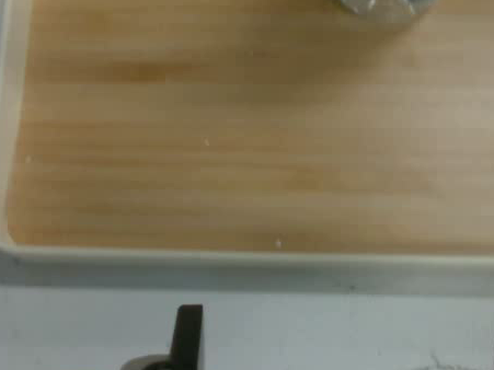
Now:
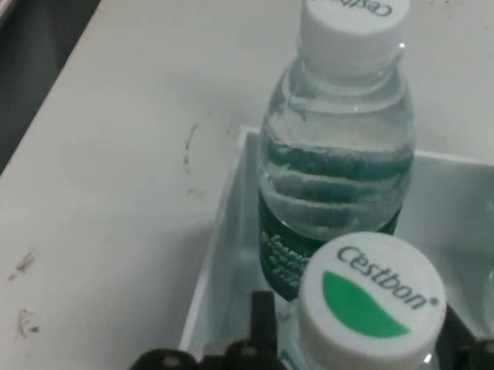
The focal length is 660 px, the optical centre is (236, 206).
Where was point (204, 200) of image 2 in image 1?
out of view
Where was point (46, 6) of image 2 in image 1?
out of view
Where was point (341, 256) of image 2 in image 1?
out of view
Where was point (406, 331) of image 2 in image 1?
out of view
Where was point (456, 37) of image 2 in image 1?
out of view
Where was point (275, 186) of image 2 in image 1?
out of view
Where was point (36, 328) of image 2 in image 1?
out of view
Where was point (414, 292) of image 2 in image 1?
out of view
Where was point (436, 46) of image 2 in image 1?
out of view
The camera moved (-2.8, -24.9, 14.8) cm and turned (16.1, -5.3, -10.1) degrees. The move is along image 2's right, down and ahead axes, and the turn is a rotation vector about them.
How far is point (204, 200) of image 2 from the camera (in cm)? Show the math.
Same point in image 1: out of view, so can't triangulate
Depth by eye: about 39.0 cm
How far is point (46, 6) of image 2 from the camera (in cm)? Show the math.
Same point in image 1: out of view, so can't triangulate
Depth by eye: about 77.3 cm
